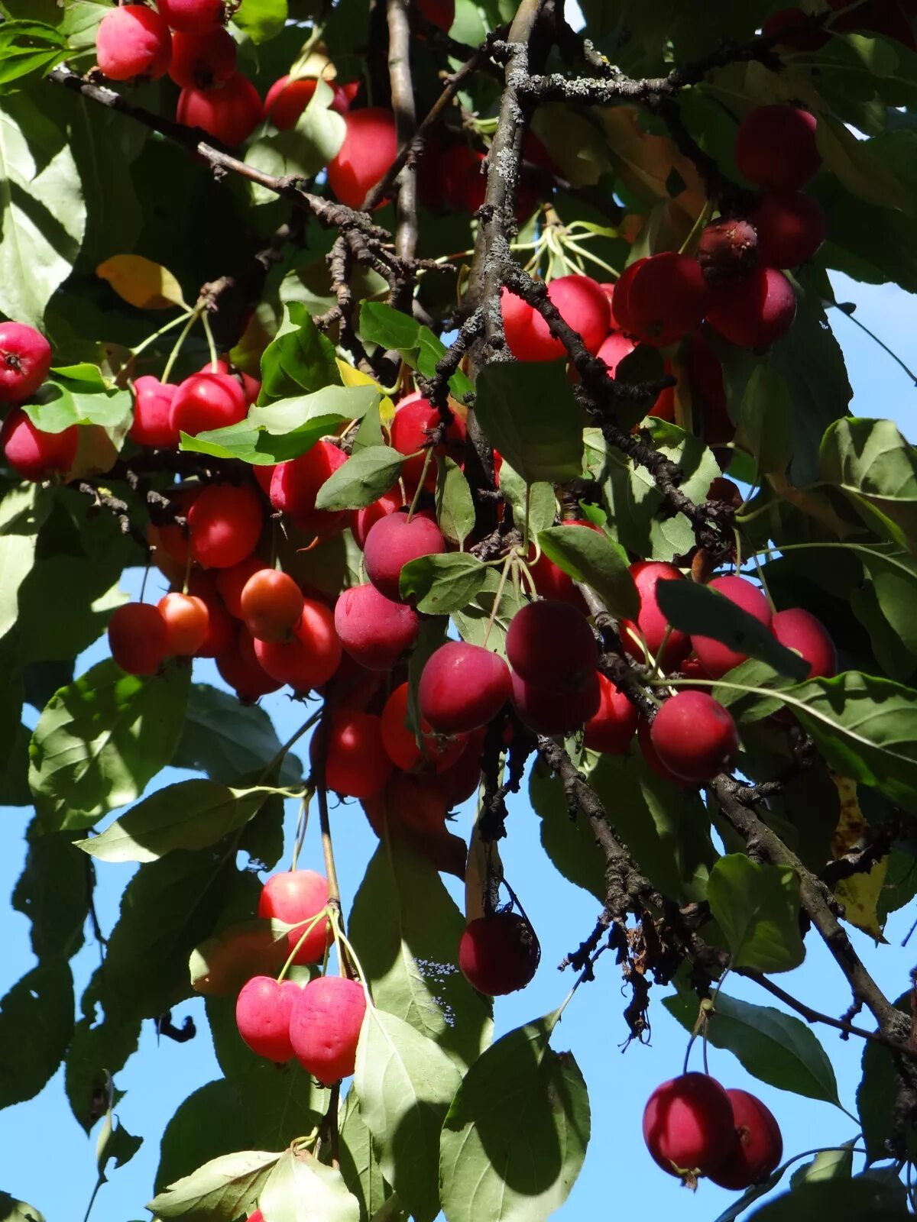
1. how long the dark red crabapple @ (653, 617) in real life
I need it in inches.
1.1 inches
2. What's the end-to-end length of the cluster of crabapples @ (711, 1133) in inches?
1.4 inches
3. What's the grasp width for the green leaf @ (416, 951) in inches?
1.2 inches
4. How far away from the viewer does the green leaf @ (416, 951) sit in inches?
23.3 inches
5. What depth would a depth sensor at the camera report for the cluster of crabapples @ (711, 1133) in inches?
18.9 inches
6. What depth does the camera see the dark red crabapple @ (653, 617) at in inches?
20.0 inches
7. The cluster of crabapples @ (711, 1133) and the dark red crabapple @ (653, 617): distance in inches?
5.0 inches
